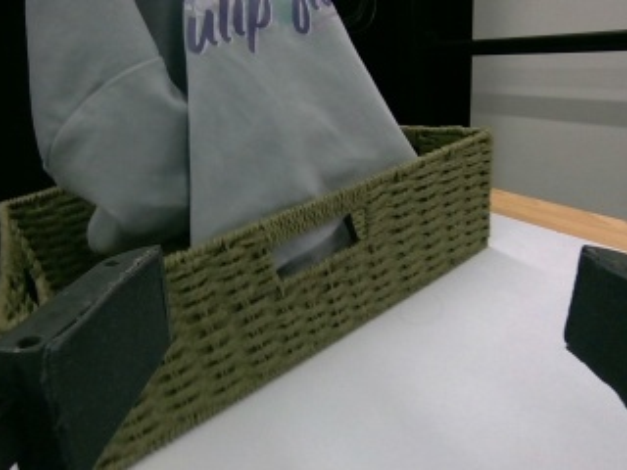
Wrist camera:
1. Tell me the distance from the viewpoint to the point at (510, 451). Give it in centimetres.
about 23.0 centimetres
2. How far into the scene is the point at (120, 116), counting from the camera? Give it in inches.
about 9.9 inches
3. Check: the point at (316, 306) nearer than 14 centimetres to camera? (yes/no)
no
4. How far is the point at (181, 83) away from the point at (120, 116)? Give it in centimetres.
about 4.2 centimetres
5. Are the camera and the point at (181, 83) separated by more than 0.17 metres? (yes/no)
yes
